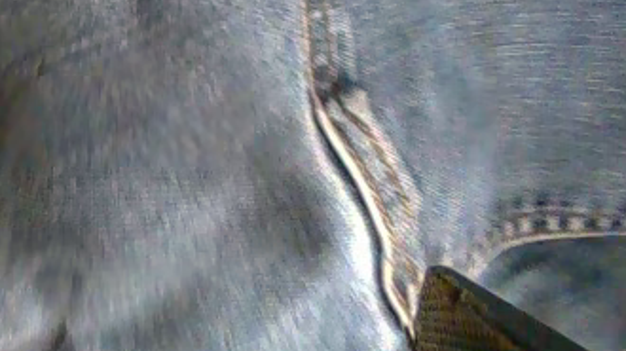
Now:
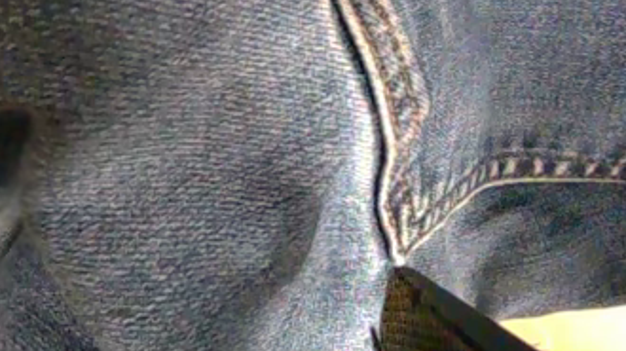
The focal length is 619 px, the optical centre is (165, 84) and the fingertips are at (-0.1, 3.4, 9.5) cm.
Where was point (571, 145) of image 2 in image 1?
[581, 202]
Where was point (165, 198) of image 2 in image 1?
[188, 311]
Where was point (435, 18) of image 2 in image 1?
[422, 113]
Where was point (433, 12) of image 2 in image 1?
[421, 108]
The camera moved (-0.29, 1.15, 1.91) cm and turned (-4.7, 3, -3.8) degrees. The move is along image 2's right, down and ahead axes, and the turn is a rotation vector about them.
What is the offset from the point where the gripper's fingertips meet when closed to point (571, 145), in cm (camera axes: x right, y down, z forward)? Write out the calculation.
Match in image 1: (581, 202)
Lens distortion: small
Without the rotation = (581, 202) rotated by (4.7, -3, 3.8) degrees = (524, 172)
Parallax in x = 524 - 571 = -47 px
Pixels from centre = 524 - 165 = 359 px
Depth = (focal length × move right - pixels from centre × move ahead) / parallax = (619 × (-0.29) - 359 × 1.91) / (-47) = (-179.51 - 685.69) / (-47) = -865.2 / (-47) = 18.4 cm
Right of the camera ≈ 12.3 cm
Down from the camera ≈ 1.8 cm
Offset = (right, down, depth) - fingertips = (12.3, 1.8, 18.4) - (-0.1, 3.4, 9.5) = (12.4, -1.6, 8.9) cm
If I closed now, would that point be between the fingertips? no
